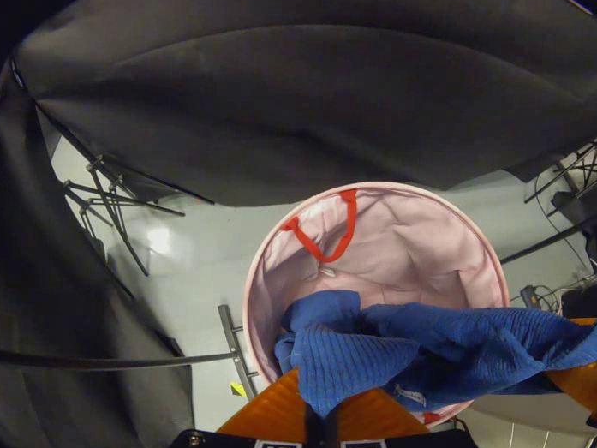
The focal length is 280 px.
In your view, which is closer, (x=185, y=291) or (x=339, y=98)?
(x=339, y=98)

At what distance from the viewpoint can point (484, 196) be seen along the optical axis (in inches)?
33.63

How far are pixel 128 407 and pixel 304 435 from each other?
69.0cm

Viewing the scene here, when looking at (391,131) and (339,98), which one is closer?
(339,98)

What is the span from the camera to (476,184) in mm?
874

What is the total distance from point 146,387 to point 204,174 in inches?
25.89

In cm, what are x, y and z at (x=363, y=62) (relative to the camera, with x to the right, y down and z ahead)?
(9.1, -29.3, 35.1)

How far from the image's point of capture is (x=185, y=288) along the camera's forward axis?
2.670 feet

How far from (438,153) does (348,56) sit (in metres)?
0.376

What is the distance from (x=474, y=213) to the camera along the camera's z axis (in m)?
0.831

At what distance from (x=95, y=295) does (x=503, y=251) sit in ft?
4.180

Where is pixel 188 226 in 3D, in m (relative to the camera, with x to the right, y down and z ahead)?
(-0.386, 0.001, 0.905)

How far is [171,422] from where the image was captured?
526 mm

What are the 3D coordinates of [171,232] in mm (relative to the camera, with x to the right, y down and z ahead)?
(-450, 22, 900)

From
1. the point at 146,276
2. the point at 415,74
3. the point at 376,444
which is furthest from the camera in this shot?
the point at 146,276

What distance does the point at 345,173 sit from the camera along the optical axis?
2.328 feet

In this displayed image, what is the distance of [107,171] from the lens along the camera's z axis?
0.595 meters

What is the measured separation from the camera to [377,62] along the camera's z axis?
1.144ft

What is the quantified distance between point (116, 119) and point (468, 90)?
0.659 m

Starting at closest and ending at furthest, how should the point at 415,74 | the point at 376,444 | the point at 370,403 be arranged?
the point at 376,444 → the point at 370,403 → the point at 415,74

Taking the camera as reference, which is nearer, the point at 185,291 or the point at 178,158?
the point at 178,158

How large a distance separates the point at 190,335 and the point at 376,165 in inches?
30.60

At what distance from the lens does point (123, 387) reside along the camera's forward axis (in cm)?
44.9
